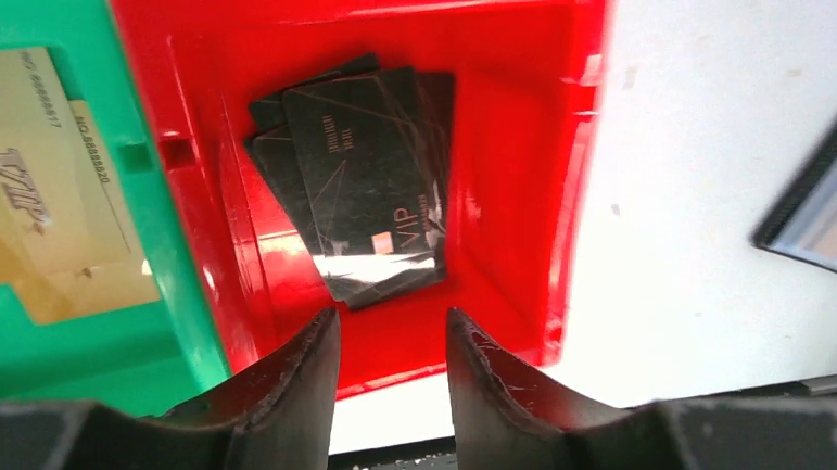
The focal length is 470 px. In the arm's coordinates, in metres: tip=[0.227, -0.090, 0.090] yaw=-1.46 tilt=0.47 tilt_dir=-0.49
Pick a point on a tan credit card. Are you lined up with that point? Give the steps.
Tan credit card: pixel (24, 208)
Going straight down, the gripper lands at: (348, 230)
Error right in the image ≈ -0.122 m
Error up in the image ≈ 0.024 m
Image right, in the arm's axes = (cos(yaw), sin(yaw)) = (cos(-1.46), sin(-1.46)) = (0.111, -0.994)
Image up, in the arm's axes = (-sin(yaw), cos(yaw)) = (0.994, 0.111)
Move = error right · image right + error up · image up = -0.122 · (0.111, -0.994) + 0.024 · (0.994, 0.111) = (0.010, 0.124) m
New position = tip + move = (0.227, -0.090) + (0.010, 0.124) = (0.237, 0.034) m
Distance to move = √(0.010² + 0.124²) = 0.124 m
Lined up (within 0.02 m)? 0.124 ≥ 0.02, so no
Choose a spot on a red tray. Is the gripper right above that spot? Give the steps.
Red tray: pixel (216, 51)
Going straight down, the gripper lands at: (348, 230)
Error right in the image ≈ -0.043 m
Error up in the image ≈ 0.075 m
Image right, in the arm's axes = (cos(yaw), sin(yaw)) = (cos(-1.46), sin(-1.46)) = (0.111, -0.994)
Image up, in the arm's axes = (-sin(yaw), cos(yaw)) = (0.994, 0.111)
Move = error right · image right + error up · image up = -0.043 · (0.111, -0.994) + 0.075 · (0.994, 0.111) = (0.070, 0.051) m
New position = tip + move = (0.227, -0.090) + (0.070, 0.051) = (0.297, -0.039) m
Distance to move = √(0.070² + 0.051²) = 0.087 m
Lined up (within 0.02 m)? 0.087 ≥ 0.02, so no
